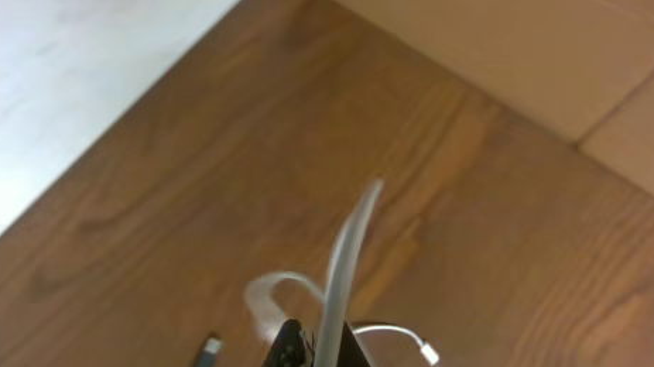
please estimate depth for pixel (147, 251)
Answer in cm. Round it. ~47 cm
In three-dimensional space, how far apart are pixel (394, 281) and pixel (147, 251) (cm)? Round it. ~25 cm
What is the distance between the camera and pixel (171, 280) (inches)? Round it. ~18 in
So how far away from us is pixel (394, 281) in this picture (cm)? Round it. ~44 cm
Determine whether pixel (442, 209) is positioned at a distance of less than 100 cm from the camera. yes
